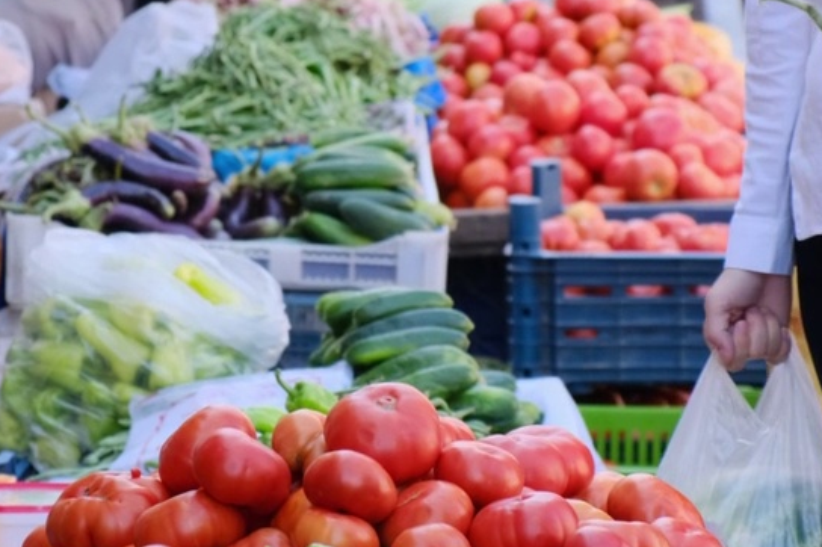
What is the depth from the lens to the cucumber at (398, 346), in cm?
397.3
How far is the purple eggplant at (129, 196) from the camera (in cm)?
476.6
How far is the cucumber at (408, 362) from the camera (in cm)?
384.2
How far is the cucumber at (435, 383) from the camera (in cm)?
374.2
